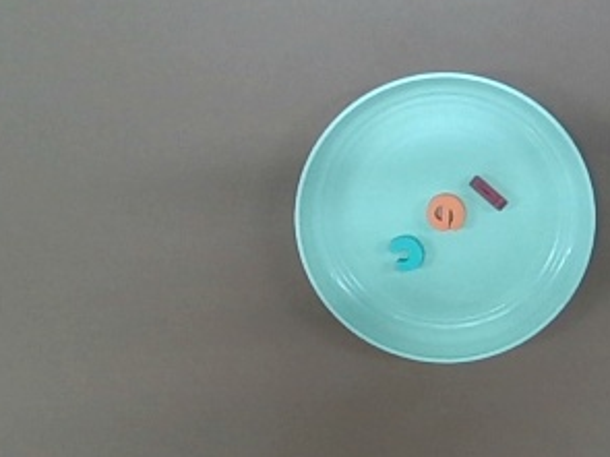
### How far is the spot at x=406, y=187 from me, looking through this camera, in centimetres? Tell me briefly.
The depth of the spot at x=406, y=187 is 53.9 centimetres.

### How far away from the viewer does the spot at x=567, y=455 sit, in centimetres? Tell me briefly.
The spot at x=567, y=455 is at a depth of 57.9 centimetres.

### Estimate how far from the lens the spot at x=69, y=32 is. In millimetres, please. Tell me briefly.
The range from the camera to the spot at x=69, y=32 is 557 millimetres.

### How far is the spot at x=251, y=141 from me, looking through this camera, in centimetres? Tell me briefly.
The camera is separated from the spot at x=251, y=141 by 55.6 centimetres.

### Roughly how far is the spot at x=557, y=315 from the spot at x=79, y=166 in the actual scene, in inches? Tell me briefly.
The Euclidean distance from the spot at x=557, y=315 to the spot at x=79, y=166 measures 13.5 inches.

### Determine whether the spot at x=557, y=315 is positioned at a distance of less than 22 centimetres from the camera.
Nope.

